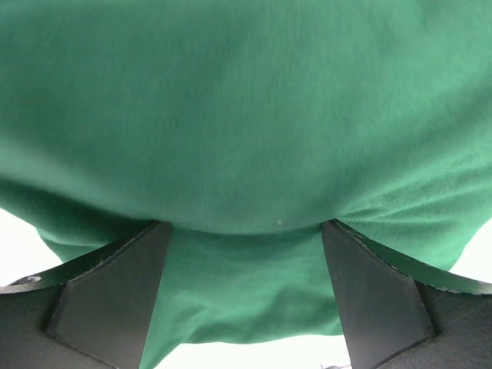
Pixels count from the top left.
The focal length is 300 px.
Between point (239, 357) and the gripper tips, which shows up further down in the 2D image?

Point (239, 357).

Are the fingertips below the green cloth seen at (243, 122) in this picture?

Yes.

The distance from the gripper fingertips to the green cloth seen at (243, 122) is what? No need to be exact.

6 cm.

